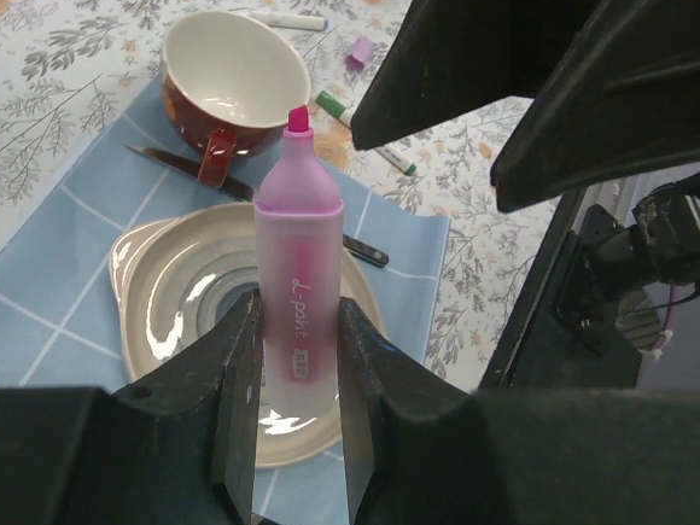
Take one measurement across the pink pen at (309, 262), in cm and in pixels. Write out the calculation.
Actual span: about 2.2 cm
Opposite edges: (258, 262), (340, 262)
Apparent span = 340 - 258 = 82 px
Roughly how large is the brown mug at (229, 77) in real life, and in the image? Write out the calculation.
Actual span: about 11.3 cm
Opposite edges: (198, 12), (264, 148)
Apparent span = sqrt((264 - 198)^2 + (148 - 12)^2) = 151 px
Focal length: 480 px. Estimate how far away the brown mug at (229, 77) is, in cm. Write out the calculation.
Depth = focal length * actual span / apparent span = 480 * 11.3 / 151 = 35.9 cm
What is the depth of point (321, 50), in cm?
51.2
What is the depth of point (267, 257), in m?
0.125
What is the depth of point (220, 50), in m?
0.376
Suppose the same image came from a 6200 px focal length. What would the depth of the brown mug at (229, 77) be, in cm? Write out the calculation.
Depth = focal length * actual span / apparent span = 6200 * 11.3 / 151 = 464.0 cm
